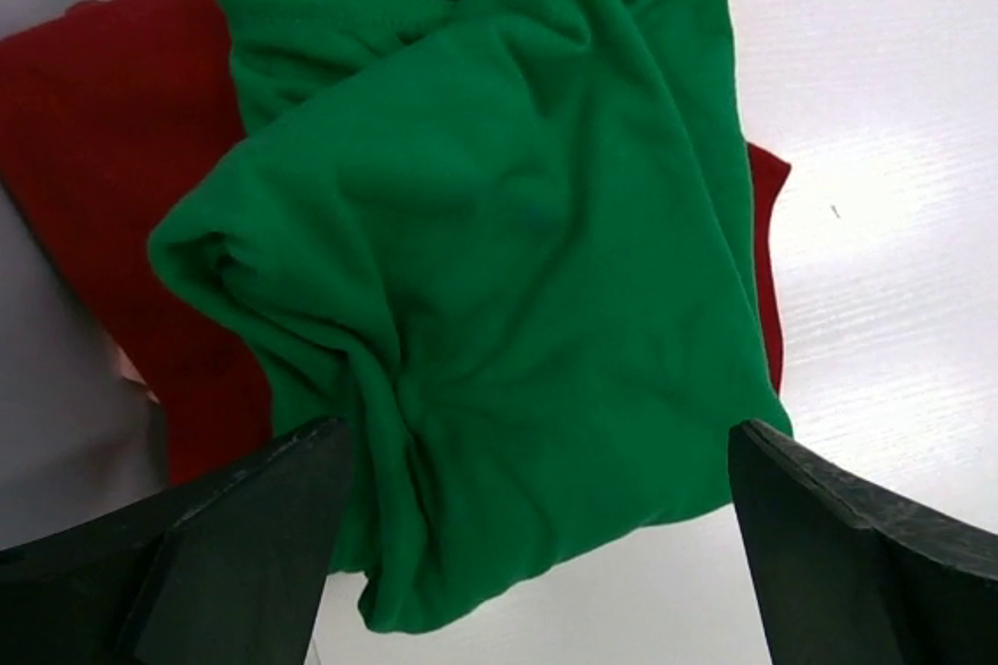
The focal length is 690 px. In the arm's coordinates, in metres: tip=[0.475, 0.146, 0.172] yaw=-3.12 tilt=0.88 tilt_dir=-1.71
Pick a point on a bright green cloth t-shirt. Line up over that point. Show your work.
Bright green cloth t-shirt: pixel (474, 234)
Spot straight below the gripper: (506, 400)
Gap right in the image: about -0.011 m
Gap up in the image: about 0.049 m
Image right, in the arm's axes = (cos(yaw), sin(yaw)) = (cos(-3.12), sin(-3.12)) = (-1.000, -0.022)
Image up, in the arm's axes = (-sin(yaw), cos(yaw)) = (0.022, -1.000)
Move = gap right * image right + gap up * image up = -0.011 * (-1.000, -0.022) + 0.049 * (0.022, -1.000) = (0.012, -0.049) m
Goal = tip + move = (0.475, 0.146) + (0.012, -0.049) = (0.487, 0.097) m
Length of the move = sqrt(0.012^2 + (-0.049)^2) = 0.050 m
Lined up before the move (within 0.02 m)? 0.050 >= 0.02, so no
